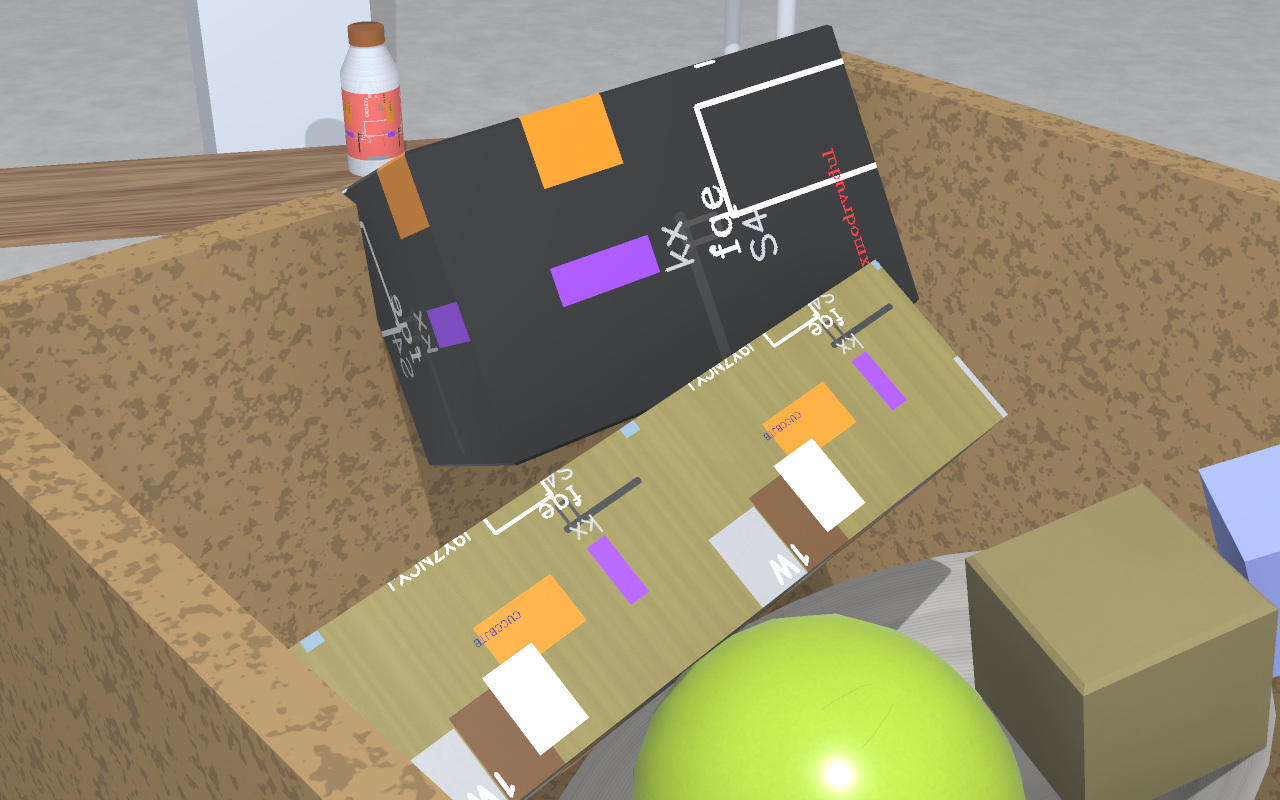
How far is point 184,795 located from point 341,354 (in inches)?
6.44

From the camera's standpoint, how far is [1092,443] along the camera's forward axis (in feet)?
1.496

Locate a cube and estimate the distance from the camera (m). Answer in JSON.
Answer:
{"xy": [1121, 650], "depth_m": 0.299}

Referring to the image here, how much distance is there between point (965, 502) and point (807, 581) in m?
0.092

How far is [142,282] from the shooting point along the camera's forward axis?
1.158 ft

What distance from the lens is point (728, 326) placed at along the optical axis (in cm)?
37.7

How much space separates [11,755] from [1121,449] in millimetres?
301

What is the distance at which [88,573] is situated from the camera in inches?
9.97

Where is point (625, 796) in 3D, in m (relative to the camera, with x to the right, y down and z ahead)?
(-0.004, 0.105, 0.418)

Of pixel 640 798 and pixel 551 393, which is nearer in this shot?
pixel 640 798

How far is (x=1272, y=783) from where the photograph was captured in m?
0.447

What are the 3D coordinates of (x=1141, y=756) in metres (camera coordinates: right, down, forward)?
(0.099, 0.070, 0.311)

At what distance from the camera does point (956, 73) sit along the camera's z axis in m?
3.215

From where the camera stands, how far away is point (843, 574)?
559mm

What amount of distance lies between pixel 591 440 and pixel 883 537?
4.80 inches

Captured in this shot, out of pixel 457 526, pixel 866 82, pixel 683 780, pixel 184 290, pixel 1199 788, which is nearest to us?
pixel 683 780

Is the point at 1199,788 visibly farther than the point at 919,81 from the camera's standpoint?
No

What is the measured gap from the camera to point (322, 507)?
0.412m
